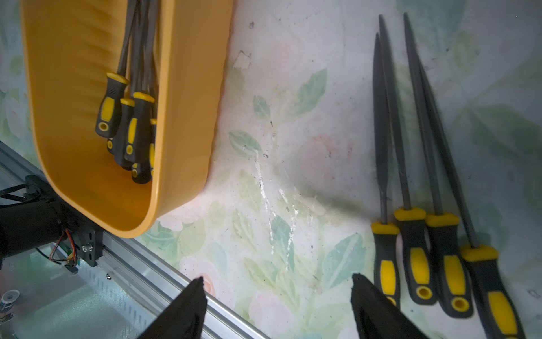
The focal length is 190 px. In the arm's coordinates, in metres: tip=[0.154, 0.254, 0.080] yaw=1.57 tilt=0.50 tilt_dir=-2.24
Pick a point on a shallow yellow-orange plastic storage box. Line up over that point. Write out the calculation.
Shallow yellow-orange plastic storage box: pixel (72, 31)
Spot straight below the gripper: (306, 225)
Gap right in the image ≈ -0.205 m
Gap up in the image ≈ 0.153 m
Image right, in the arm's axes = (cos(yaw), sin(yaw)) = (cos(1.57), sin(1.57)) = (0.001, 1.000)
Image up, in the arm's axes = (-sin(yaw), cos(yaw)) = (-1.000, 0.001)
Move = gap right × image right + gap up × image up = -0.205 × (0.001, 1.000) + 0.153 × (-1.000, 0.001) = (-0.153, -0.205) m
Target = tip + move = (0.154, 0.254) + (-0.153, -0.205) = (0.001, 0.049) m
Length of the move = √((-0.153)² + (-0.205)²) = 0.256 m
Lined up to begin with (within 0.02 m)? 0.256 ≥ 0.02, so no
